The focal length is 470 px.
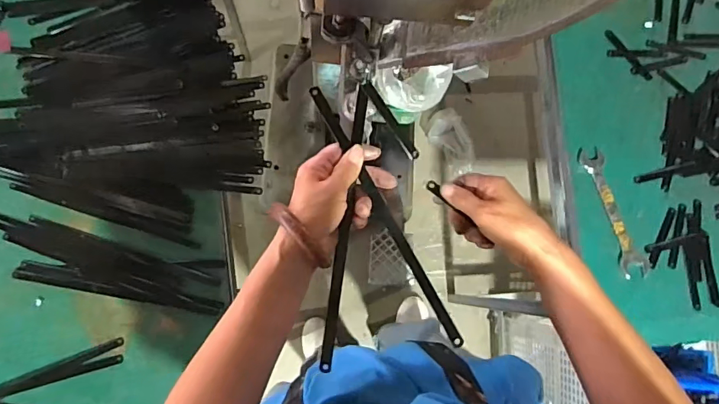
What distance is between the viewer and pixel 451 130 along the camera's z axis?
1571 millimetres

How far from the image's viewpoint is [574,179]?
2.384 feet

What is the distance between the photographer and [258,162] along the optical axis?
29.34 inches

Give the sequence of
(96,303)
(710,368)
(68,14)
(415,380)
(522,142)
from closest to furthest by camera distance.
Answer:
(415,380) → (96,303) → (68,14) → (710,368) → (522,142)

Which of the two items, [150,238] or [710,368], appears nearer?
[150,238]

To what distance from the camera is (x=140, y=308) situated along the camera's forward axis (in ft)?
2.312

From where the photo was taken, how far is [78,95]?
744 mm

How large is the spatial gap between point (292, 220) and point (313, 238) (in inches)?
1.00

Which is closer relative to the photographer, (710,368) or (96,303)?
(96,303)

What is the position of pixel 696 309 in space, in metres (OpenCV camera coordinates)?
(0.506, 0.162, 0.701)

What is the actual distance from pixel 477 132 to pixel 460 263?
467 mm

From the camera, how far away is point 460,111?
5.378ft

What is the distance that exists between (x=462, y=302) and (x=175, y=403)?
124.0 cm

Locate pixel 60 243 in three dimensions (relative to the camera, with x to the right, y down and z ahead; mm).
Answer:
(-457, 64, 713)

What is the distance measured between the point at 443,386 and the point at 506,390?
0.241 feet

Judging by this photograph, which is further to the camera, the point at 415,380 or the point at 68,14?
the point at 68,14

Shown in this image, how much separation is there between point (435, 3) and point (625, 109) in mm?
597

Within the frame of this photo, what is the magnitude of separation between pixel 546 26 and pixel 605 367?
0.316m

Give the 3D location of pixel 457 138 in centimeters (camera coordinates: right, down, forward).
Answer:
(33.0, -21.4, 157.4)

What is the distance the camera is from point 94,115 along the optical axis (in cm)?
72.9

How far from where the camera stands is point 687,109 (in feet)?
2.480

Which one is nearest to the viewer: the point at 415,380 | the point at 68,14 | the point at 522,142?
the point at 415,380

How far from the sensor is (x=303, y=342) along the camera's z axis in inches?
55.74
